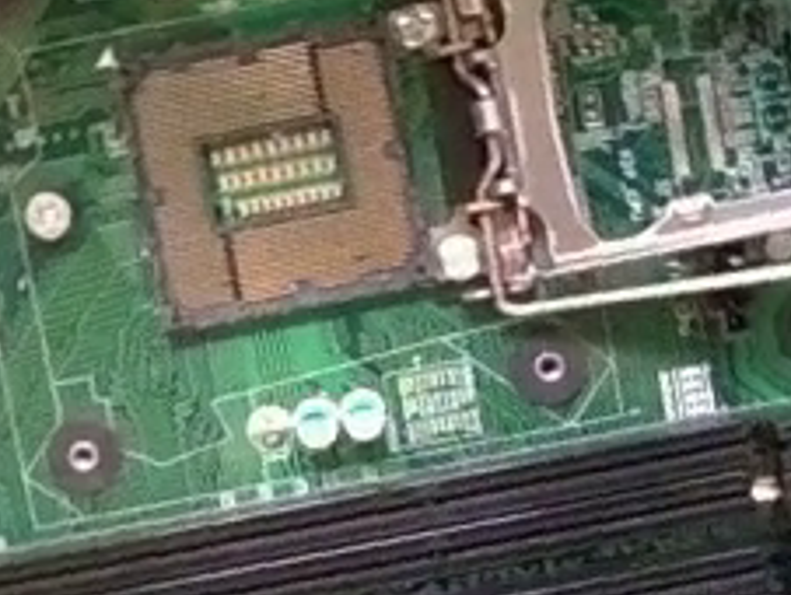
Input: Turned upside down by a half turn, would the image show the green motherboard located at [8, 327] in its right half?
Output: yes
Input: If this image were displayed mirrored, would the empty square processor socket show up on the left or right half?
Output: right
